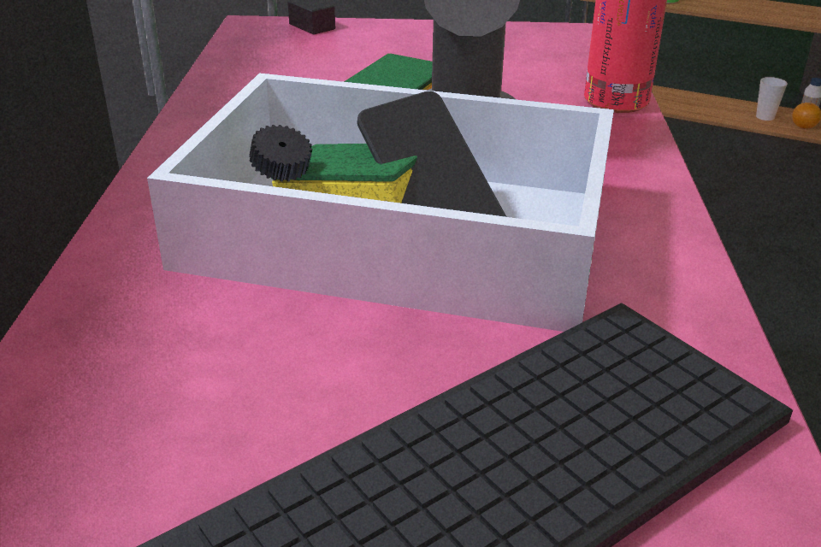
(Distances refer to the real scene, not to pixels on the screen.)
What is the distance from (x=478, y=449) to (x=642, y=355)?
0.131 meters

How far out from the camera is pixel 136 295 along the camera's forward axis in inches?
24.29

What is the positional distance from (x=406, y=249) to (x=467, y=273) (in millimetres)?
43

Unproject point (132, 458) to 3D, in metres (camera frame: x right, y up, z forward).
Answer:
(-0.153, -0.102, 0.488)

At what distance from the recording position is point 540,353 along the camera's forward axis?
21.25 inches

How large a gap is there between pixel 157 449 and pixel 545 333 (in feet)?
0.830

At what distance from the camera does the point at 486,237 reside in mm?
561

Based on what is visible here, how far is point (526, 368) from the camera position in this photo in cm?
52.9

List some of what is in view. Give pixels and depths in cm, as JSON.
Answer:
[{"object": "keyboard", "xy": [517, 453], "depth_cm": 47.4}]

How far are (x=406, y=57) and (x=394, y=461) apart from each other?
556mm

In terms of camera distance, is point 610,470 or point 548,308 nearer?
point 610,470

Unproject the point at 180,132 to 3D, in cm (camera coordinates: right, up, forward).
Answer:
(-21.8, 13.4, 83.9)

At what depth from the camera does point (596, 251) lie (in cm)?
66.8

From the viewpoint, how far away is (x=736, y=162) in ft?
7.532

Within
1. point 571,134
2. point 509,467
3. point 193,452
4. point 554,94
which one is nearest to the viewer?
point 509,467

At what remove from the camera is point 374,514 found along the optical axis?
43.5cm

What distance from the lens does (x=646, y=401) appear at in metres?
0.505

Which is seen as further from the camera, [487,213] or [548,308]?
[487,213]
